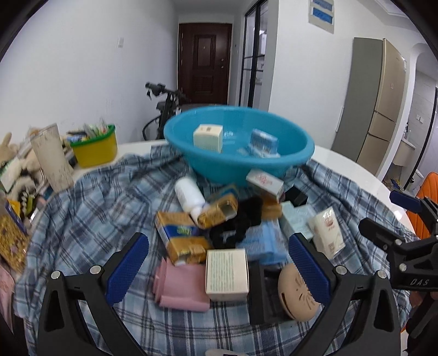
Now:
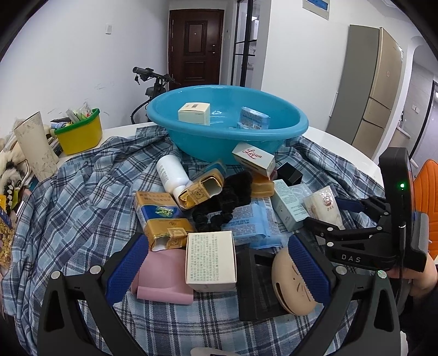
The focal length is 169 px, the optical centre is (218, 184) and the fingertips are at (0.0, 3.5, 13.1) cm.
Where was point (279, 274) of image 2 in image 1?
[284, 285]
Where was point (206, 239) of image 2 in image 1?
[223, 255]
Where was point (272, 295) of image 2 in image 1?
[278, 304]
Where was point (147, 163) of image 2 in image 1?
[163, 182]
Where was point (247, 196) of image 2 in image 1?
[258, 218]
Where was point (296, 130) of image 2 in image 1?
[303, 156]
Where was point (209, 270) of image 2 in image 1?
[226, 282]
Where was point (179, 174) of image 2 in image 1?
[196, 196]
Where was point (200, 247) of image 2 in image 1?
[218, 263]
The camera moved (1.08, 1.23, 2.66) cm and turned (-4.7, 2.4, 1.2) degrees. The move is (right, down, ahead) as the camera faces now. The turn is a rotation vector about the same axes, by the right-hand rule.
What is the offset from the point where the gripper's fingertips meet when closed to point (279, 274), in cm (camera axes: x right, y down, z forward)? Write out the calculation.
In image 1: (284, 285)
Lens distortion: too large to triangulate
Estimated depth ≈ 12.7 cm
Right of the camera ≈ 5.3 cm
Down from the camera ≈ 7.9 cm
From the fingertips = (right, down, depth) − fingertips = (5.3, 7.9, 12.7) − (0.0, 3.5, 13.1) = (5.3, 4.4, -0.4) cm
Would the fingertips close on that exact spot? no
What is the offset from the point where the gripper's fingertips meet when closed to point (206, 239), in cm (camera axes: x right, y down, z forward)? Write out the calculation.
In image 1: (223, 255)
Lens distortion: too large to triangulate
Estimated depth ≈ 14.8 cm
Right of the camera ≈ -1.2 cm
Down from the camera ≈ 5.0 cm
From the fingertips = (right, down, depth) − fingertips = (-1.2, 5.0, 14.8) − (0.0, 3.5, 13.1) = (-1.2, 1.5, 1.7) cm
Would the fingertips close on that exact spot? no
